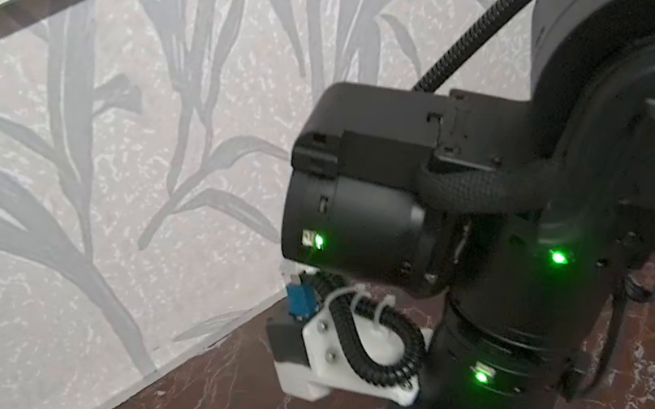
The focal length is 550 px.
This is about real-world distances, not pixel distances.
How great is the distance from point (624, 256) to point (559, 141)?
38mm

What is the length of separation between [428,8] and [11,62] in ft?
1.510

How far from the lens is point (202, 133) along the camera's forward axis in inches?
22.90

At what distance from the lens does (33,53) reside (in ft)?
1.561

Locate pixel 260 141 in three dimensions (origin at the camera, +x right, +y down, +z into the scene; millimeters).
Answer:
(-79, -62, 621)

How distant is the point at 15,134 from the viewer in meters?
0.482

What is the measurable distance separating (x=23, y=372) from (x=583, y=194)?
0.570 metres

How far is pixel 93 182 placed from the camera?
1.743 ft

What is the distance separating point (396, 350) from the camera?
25.0 centimetres

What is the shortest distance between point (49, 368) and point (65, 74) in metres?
0.290

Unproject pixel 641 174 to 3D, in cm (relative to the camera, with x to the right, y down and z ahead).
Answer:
(8.0, -0.6, 15.6)

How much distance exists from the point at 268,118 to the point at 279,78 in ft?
0.136

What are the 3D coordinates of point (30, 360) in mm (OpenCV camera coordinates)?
(-320, 156, 537)

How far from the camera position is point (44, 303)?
0.531 m

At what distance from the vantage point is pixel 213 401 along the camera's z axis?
53.4 centimetres

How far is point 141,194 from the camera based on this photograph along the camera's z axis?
561 millimetres

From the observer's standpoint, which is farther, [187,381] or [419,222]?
[187,381]

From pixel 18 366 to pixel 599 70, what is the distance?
0.580 meters

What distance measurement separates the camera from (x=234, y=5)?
1.857ft
